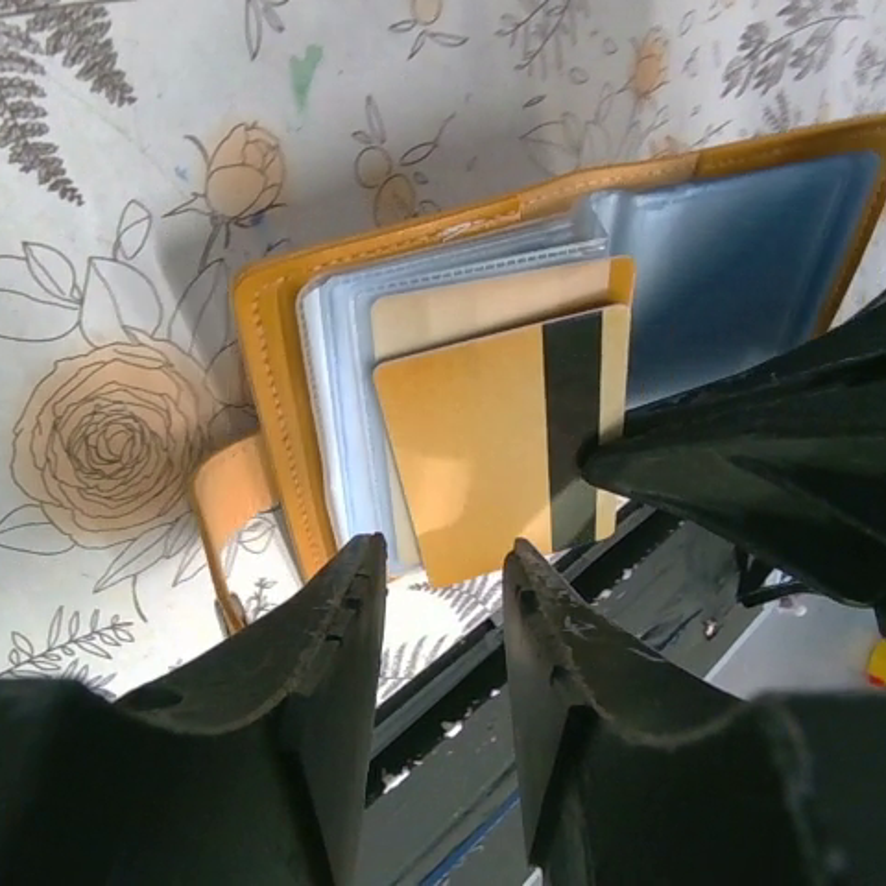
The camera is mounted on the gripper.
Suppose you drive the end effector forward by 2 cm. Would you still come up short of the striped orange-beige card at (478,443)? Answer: Yep.
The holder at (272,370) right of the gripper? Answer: Nope.
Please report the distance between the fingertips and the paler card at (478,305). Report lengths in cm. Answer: 4.8
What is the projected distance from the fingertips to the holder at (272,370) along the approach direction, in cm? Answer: 2.9
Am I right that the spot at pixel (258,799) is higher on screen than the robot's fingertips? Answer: Nope.
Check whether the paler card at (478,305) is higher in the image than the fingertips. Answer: Yep.
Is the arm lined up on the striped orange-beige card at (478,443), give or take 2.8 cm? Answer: Yep.
